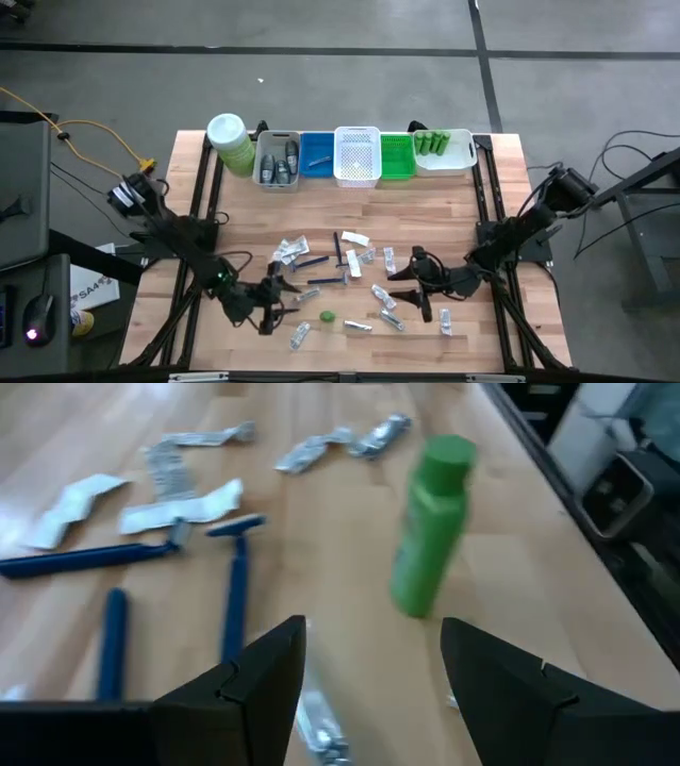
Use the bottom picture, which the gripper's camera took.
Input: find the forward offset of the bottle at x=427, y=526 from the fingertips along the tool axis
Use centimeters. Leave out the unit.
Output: 5.6
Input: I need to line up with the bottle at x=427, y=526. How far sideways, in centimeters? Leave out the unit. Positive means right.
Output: +2.8
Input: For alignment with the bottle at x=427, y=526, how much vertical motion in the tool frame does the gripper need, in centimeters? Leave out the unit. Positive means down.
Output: -2.4
